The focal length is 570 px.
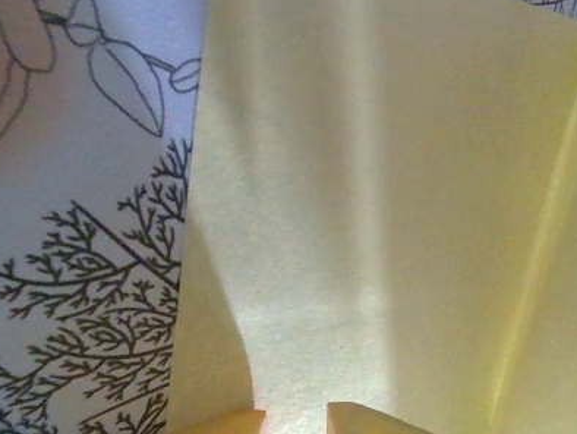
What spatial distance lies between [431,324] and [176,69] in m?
0.078

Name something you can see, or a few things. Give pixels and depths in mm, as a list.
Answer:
- paper (399, 166): 95 mm

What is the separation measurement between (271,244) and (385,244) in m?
0.026

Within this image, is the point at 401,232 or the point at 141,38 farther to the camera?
the point at 401,232

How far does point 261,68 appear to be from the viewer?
72 mm

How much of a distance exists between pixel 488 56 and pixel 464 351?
0.215 feet

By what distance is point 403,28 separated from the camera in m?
0.085

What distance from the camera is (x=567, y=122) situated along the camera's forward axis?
5.00 inches

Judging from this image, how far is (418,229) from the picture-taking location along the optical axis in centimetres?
10.4

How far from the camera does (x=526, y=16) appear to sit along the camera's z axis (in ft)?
0.345

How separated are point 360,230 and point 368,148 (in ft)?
0.045

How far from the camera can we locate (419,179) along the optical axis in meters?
0.099

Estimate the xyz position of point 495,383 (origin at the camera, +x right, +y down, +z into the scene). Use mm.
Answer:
(52, 42, 143)

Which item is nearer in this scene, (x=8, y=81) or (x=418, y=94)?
(x=8, y=81)

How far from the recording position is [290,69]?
0.075m

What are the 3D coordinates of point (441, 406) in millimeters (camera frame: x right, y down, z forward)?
(35, 44, 131)

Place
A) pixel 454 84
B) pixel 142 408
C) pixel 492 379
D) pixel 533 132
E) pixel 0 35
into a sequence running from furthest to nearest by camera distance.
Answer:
pixel 492 379 > pixel 533 132 > pixel 454 84 > pixel 142 408 > pixel 0 35

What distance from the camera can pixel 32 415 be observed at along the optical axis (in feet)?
0.217
